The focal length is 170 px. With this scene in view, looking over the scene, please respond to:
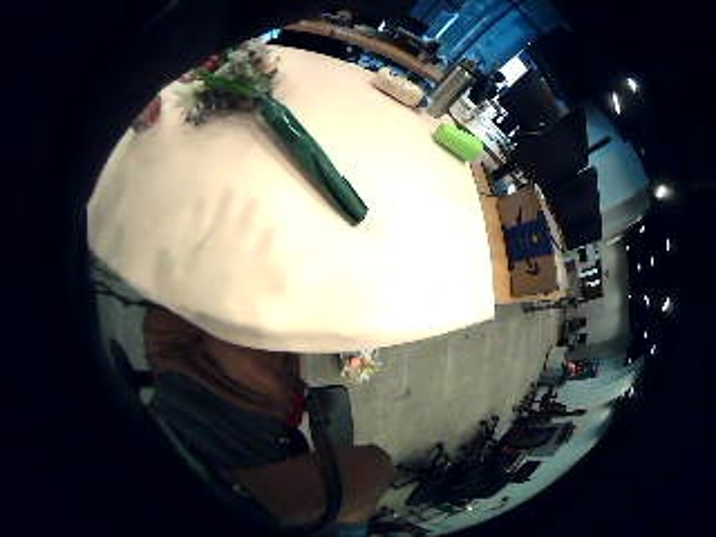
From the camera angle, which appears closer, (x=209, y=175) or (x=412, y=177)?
(x=209, y=175)

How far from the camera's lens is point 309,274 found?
0.202 meters

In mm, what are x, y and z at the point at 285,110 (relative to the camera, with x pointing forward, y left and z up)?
(202, 114, 201)

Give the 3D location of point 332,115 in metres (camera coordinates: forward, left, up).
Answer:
(0.273, 0.055, 0.243)

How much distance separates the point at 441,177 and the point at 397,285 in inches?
10.79

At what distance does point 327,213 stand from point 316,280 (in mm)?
88

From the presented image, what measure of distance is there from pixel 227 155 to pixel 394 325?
1.115 feet

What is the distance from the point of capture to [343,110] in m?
0.288

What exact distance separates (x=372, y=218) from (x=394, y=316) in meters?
0.150

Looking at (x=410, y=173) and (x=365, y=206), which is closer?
(x=365, y=206)

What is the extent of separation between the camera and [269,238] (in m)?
0.186

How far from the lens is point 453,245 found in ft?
1.057

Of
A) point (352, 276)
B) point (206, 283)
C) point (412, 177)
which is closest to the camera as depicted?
point (206, 283)

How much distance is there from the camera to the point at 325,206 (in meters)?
0.223

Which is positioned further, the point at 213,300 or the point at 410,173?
the point at 410,173

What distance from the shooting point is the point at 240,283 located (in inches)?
6.44

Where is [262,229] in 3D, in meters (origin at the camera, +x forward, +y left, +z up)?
(0.185, 0.115, 0.018)

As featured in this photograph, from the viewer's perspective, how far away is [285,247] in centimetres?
19.4

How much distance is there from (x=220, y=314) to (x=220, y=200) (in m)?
0.133

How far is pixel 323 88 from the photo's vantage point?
0.941 feet

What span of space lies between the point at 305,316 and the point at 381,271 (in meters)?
0.119

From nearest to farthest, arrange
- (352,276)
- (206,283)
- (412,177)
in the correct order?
(206,283) → (352,276) → (412,177)

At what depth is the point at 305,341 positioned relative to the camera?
0.191 m
